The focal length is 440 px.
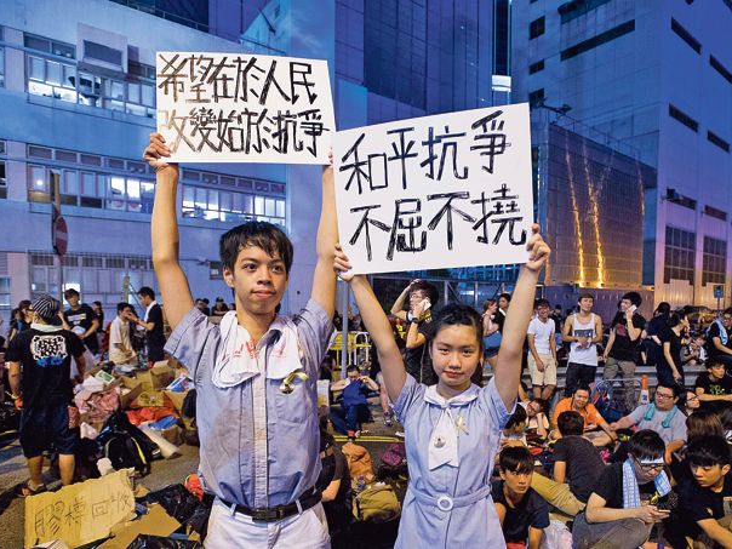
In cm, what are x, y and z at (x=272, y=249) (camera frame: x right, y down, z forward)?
(-38, -10, 183)

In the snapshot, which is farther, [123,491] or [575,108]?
[575,108]

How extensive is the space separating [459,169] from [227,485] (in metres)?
1.68

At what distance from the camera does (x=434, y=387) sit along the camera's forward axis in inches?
80.8

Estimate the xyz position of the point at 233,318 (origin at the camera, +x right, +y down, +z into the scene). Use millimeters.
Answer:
(-565, 187, 1924)

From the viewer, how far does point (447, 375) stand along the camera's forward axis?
186 cm

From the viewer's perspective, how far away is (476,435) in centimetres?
185

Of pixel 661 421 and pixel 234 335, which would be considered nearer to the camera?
pixel 234 335

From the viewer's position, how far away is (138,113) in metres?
16.8

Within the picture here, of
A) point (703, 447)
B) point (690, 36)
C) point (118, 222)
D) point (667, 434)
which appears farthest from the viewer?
point (690, 36)

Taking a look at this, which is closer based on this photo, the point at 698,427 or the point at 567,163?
the point at 698,427

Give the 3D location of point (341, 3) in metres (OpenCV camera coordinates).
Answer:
(-1.09, -12.26, 20.06)

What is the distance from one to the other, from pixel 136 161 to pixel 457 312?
17245 millimetres

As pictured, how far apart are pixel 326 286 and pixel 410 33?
25943 millimetres

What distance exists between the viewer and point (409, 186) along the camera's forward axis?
2176 millimetres

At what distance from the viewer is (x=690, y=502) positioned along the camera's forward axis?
126 inches

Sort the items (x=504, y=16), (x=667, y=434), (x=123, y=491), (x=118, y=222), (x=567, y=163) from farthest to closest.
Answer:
(x=504, y=16), (x=567, y=163), (x=118, y=222), (x=667, y=434), (x=123, y=491)

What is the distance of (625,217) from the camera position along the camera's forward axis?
23928 millimetres

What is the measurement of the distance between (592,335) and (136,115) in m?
16.7

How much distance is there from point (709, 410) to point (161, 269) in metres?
5.16

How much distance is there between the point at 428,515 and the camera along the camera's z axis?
1.86 metres

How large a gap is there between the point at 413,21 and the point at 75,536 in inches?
1044

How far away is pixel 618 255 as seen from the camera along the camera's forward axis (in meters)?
23.4
